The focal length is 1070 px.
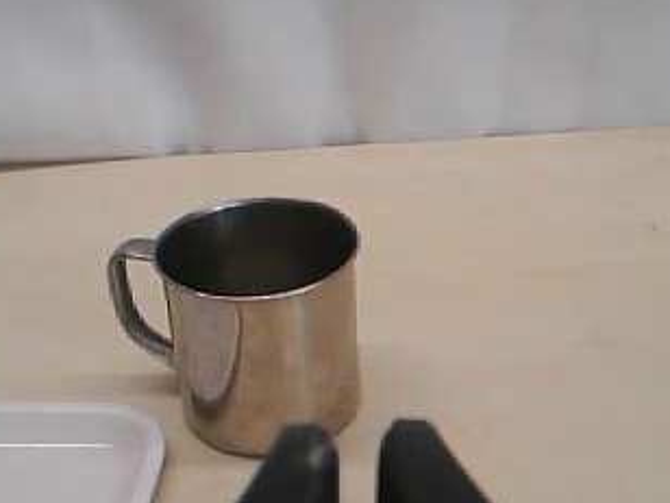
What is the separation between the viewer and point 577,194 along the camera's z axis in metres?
0.632

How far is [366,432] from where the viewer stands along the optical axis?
0.444 m

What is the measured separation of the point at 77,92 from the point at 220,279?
0.881 feet

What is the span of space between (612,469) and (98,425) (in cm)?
20.7

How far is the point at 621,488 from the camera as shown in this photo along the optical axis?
40.8cm

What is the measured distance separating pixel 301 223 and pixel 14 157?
0.314 metres

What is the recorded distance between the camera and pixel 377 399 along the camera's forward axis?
463mm

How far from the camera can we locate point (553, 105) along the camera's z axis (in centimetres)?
70.1

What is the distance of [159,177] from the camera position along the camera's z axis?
26.82 inches

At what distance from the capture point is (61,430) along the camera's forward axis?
1.457 feet

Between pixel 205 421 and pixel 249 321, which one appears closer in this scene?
pixel 249 321

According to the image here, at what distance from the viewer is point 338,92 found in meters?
0.686

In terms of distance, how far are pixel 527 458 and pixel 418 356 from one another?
84 millimetres

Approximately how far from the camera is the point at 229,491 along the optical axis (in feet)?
1.365

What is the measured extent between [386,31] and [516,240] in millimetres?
165

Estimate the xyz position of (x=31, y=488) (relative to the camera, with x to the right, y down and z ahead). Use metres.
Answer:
(-0.119, 0.093, 0.421)

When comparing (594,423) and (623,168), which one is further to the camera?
(623,168)

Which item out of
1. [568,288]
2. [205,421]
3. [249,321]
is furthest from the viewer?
[568,288]

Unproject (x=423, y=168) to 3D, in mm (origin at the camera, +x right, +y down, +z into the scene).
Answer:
(55, -52, 675)

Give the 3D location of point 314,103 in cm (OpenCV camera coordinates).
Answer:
(-1.3, -9.5, 69.1)

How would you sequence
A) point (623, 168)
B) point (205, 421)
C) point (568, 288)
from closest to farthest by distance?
1. point (205, 421)
2. point (568, 288)
3. point (623, 168)

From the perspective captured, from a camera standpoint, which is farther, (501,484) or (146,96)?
(146,96)

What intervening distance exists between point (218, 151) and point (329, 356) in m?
0.315
